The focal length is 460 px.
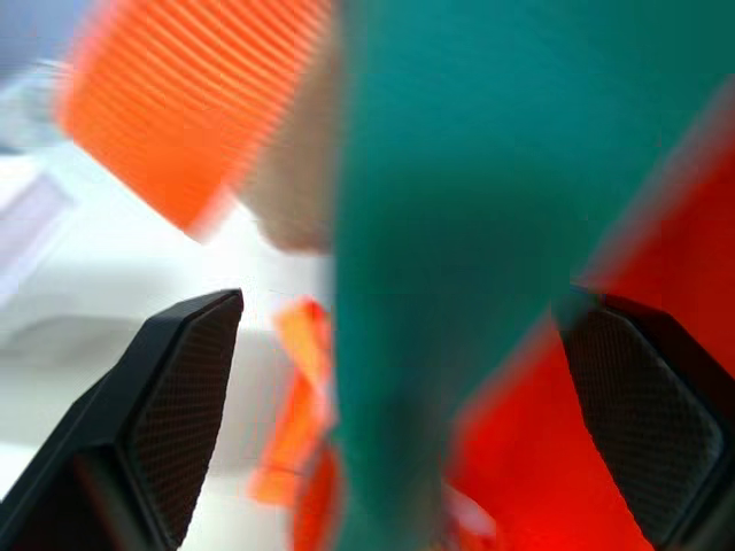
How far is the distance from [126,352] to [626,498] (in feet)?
0.279

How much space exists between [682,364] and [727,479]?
0.016 m

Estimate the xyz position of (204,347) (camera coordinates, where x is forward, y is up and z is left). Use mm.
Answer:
(81, -13, 28)

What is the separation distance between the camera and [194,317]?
0.080 m

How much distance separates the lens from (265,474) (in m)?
0.201

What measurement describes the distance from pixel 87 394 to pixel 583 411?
8.8 cm

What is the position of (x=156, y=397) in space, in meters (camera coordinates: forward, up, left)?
(0.063, -0.017, 0.029)

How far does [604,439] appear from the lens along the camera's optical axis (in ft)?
0.268

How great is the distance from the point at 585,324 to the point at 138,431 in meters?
0.078

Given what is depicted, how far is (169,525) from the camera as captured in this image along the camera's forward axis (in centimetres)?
6.8

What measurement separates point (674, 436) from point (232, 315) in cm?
8.1

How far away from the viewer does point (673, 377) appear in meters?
0.065

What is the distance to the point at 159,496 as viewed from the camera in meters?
0.064

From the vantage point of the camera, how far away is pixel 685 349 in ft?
0.228

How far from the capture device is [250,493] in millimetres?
208

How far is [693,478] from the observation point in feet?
0.201

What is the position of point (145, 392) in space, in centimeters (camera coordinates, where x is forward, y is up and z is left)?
(6.2, -1.6, 3.0)
